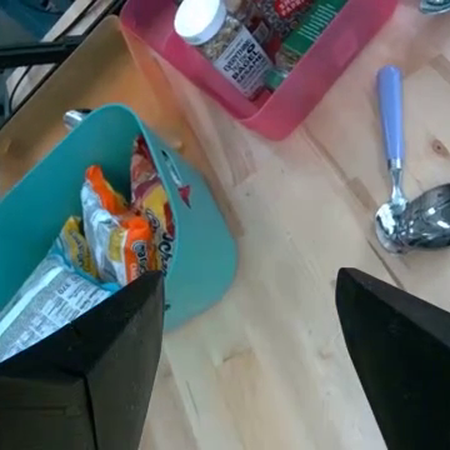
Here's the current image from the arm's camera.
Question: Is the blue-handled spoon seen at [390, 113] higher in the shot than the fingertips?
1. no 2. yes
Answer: 2.

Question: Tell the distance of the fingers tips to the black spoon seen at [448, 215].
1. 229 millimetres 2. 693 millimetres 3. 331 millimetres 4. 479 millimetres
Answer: 1.

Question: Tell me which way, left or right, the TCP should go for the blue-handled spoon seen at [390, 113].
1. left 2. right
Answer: 2.

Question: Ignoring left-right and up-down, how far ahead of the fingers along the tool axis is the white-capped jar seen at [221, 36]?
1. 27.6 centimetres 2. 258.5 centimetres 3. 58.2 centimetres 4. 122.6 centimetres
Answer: 1.

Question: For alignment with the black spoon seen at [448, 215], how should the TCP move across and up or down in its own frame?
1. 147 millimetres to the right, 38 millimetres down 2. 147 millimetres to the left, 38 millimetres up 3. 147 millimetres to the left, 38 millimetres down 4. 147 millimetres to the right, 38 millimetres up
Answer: 1.

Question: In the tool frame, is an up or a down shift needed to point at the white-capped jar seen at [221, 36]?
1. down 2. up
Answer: 2.

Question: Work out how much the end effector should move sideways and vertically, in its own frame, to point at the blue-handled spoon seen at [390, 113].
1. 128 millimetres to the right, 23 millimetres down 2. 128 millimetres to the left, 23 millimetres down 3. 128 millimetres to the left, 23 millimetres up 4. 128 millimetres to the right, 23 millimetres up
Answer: 4.

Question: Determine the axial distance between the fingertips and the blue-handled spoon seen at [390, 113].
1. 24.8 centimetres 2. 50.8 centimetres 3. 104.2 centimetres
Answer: 1.

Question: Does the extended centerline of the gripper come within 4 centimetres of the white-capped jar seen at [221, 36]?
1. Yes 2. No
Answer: 2.

